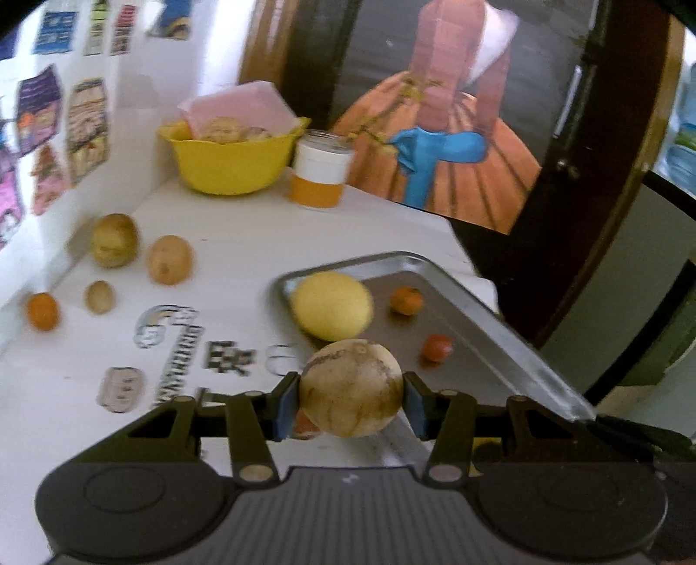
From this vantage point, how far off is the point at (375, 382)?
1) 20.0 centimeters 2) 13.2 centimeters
2) 13.2 centimeters
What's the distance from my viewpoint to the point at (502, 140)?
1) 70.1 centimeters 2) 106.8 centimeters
1) 70.1 centimeters
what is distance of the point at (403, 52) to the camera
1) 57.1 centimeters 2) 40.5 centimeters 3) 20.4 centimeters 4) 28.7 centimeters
1) 57.1 centimeters
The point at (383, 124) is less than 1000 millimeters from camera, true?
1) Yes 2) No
1) Yes
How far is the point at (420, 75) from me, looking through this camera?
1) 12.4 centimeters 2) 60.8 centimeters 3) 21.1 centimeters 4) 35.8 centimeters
2) 60.8 centimeters
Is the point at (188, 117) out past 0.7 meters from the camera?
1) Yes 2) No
2) No
